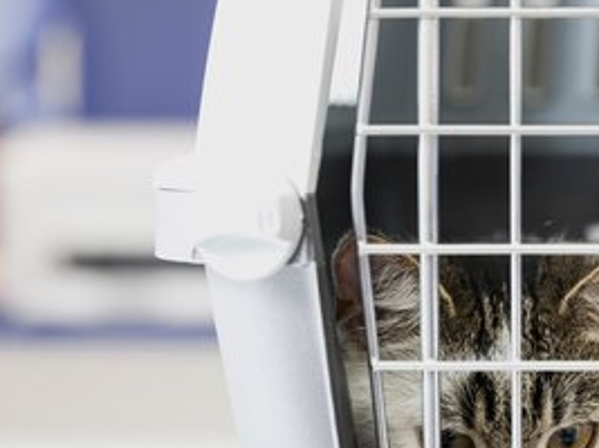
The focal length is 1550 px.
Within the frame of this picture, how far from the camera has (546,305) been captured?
83 centimetres

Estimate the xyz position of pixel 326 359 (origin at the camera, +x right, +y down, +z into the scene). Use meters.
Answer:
(0.01, 0.05, 0.56)

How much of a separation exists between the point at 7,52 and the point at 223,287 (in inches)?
101

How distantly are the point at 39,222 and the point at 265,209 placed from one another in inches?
89.2

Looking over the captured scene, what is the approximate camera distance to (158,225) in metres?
0.59

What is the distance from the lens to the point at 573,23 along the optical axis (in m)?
1.17

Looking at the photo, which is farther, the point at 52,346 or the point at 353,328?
the point at 52,346

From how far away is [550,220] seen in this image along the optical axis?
38.9 inches

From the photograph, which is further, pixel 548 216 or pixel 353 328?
pixel 548 216

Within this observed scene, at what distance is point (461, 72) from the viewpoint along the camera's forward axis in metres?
1.17

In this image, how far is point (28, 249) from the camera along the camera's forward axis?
276 centimetres

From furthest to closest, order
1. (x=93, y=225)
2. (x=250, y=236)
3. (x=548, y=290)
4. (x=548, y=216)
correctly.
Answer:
(x=93, y=225) → (x=548, y=216) → (x=548, y=290) → (x=250, y=236)

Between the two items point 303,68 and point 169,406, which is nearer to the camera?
point 303,68

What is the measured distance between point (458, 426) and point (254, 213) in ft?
0.88

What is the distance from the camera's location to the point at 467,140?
102 cm

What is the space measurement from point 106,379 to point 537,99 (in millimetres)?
1490

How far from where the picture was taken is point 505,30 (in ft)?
3.83

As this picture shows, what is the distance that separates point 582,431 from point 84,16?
2283 millimetres

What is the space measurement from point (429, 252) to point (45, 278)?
7.40 ft

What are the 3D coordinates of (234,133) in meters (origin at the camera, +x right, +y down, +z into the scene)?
(-0.02, -0.03, 0.56)

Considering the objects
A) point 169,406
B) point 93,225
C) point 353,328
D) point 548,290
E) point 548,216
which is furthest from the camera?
point 93,225

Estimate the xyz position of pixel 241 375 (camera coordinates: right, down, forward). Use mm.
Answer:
(-21, 56, 574)

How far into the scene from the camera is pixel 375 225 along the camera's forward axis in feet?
3.01
